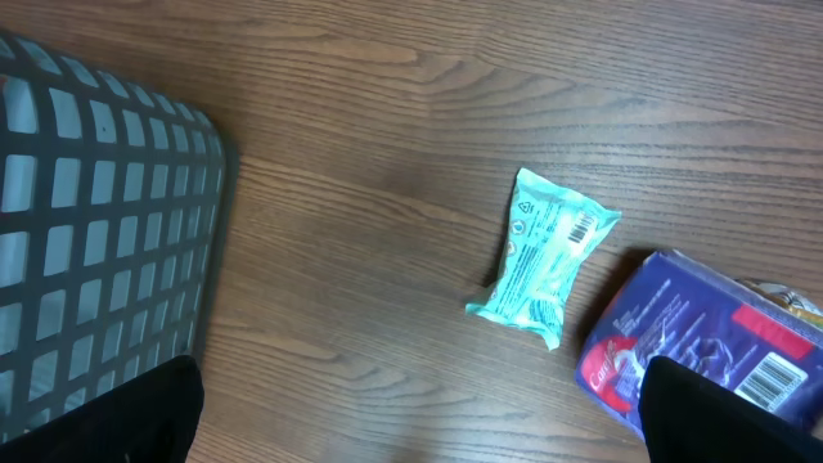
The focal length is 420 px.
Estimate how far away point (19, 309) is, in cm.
20.0
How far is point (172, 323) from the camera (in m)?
0.337
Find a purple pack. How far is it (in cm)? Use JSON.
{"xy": [684, 315], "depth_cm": 26.0}
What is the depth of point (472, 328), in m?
0.375
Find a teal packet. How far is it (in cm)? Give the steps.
Location: (561, 224)
Opposite edges: (510, 325), (571, 190)
Apparent size = sqrt((571 - 510)**2 + (325 - 190)**2) = 148 px
Actual size ~ 12.0 cm
Distance from the camera = focal length * actual size / apparent size = 420 * 12.0 / 148 = 34.1 cm
